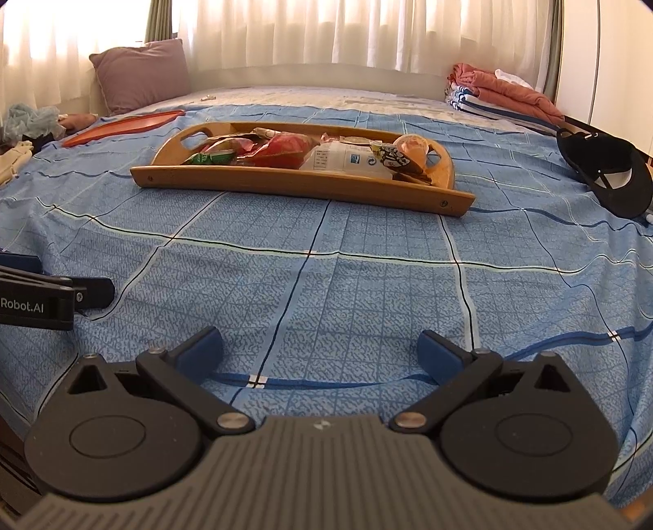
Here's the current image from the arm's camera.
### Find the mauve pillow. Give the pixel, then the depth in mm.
(143, 73), 1135 millimeters

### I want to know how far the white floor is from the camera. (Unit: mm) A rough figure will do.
White floor not found

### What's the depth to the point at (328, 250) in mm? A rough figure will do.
215

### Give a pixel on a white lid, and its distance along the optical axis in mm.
Can't see any white lid

